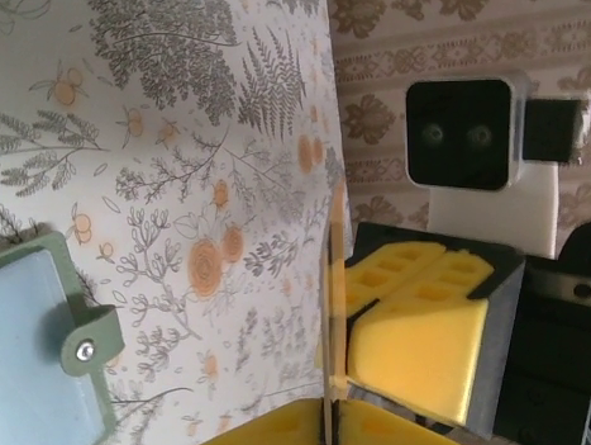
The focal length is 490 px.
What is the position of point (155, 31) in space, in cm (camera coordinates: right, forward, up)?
(-8.2, 29.6, 11.2)

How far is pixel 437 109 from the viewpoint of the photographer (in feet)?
0.601

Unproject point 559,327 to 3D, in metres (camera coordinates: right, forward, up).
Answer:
(0.092, 0.164, -0.036)

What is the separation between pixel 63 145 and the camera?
0.231 metres

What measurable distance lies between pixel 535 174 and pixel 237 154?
0.246 metres

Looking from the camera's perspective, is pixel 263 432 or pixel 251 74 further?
pixel 251 74

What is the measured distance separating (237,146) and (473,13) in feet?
1.303

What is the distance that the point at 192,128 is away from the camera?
32.8 centimetres

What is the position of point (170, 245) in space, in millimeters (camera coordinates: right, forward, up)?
(-75, 299, -14)

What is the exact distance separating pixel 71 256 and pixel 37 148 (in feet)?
0.161

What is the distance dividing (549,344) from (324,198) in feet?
1.342

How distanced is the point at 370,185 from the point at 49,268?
1.771 feet

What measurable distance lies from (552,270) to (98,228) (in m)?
0.204

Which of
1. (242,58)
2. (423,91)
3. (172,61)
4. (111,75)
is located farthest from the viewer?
(242,58)

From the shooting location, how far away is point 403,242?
0.173m

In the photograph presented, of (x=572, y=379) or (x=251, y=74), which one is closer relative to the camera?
(x=572, y=379)

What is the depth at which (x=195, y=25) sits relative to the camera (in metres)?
0.336

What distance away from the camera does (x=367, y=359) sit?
121 mm

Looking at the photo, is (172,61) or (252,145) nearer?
(172,61)

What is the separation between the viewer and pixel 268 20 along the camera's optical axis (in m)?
0.445

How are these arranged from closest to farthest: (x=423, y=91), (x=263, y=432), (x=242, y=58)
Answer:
(x=263, y=432) < (x=423, y=91) < (x=242, y=58)

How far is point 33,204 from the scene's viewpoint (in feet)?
0.703

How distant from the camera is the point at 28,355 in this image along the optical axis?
0.195 metres
